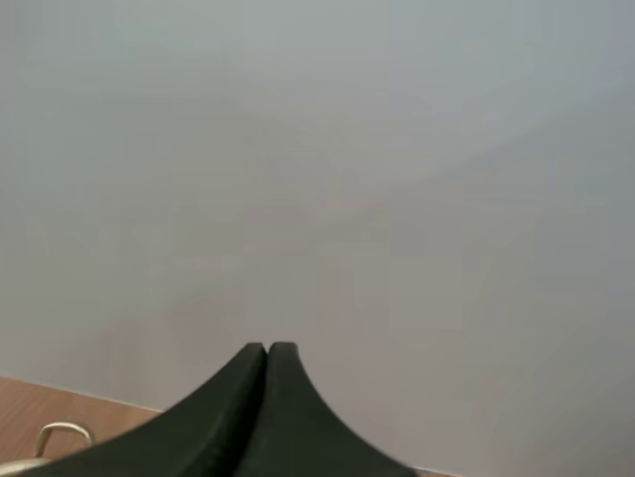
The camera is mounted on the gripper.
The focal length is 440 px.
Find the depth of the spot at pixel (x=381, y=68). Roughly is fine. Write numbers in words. twenty-eight centimetres
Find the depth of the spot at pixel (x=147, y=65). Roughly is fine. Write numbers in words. thirty-one centimetres
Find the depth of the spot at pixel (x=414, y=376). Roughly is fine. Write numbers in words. forty-one centimetres
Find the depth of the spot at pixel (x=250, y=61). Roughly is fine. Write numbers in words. twenty-nine centimetres
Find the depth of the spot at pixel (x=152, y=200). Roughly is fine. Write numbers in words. thirty-six centimetres
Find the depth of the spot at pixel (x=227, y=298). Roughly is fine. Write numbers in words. forty-one centimetres
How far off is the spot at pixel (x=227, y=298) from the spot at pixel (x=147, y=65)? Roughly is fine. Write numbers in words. twenty centimetres
